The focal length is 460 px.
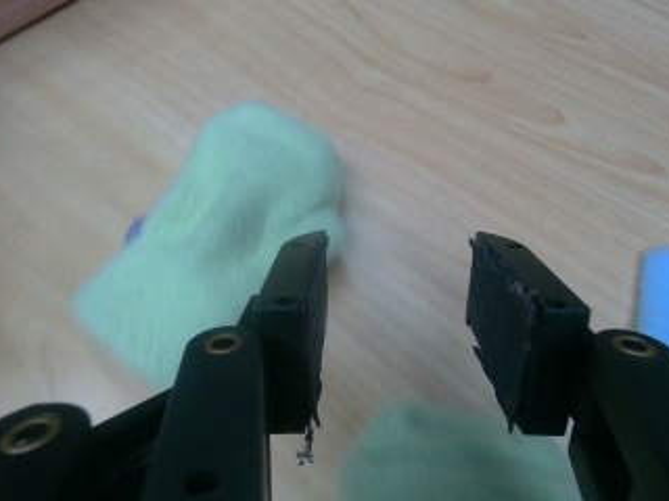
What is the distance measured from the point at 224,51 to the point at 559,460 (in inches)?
9.26

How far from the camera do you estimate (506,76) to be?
0.740ft

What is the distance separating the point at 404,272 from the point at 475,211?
42 millimetres

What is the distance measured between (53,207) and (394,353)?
15.5 centimetres

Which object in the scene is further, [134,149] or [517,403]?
[134,149]

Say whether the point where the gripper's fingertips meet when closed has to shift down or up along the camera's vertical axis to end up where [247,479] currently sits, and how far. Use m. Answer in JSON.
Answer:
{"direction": "down", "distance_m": 0.016}

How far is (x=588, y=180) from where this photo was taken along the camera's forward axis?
0.20 m

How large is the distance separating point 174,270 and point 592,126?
196mm

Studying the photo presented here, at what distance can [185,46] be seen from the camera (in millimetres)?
242

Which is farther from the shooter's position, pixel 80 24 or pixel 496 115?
pixel 80 24

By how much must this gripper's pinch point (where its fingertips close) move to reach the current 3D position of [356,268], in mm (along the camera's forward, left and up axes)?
(67, 5, 2)

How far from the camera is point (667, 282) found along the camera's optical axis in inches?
6.49

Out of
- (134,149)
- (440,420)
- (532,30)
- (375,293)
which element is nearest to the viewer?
(440,420)

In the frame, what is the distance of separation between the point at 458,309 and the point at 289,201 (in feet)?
0.25

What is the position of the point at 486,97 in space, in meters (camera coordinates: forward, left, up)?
(0.219, -0.075, 0.076)

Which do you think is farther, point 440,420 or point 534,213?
point 534,213

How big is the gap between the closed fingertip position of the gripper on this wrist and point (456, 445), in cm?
7.0

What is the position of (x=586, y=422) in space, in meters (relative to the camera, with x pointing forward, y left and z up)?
(0.067, -0.038, -0.026)

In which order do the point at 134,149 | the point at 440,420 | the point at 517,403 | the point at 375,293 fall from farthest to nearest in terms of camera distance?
1. the point at 134,149
2. the point at 375,293
3. the point at 440,420
4. the point at 517,403

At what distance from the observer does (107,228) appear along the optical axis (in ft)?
0.63

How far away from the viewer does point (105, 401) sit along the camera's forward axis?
6.27 inches

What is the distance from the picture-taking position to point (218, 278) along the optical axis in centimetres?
15.6

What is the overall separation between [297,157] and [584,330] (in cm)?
12.3

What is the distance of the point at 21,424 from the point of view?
59 millimetres

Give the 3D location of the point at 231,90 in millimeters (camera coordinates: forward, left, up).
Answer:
(226, 51, 79)

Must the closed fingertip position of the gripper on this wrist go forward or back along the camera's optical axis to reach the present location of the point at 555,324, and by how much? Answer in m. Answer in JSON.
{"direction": "back", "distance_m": 0.042}

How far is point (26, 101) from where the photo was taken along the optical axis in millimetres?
227
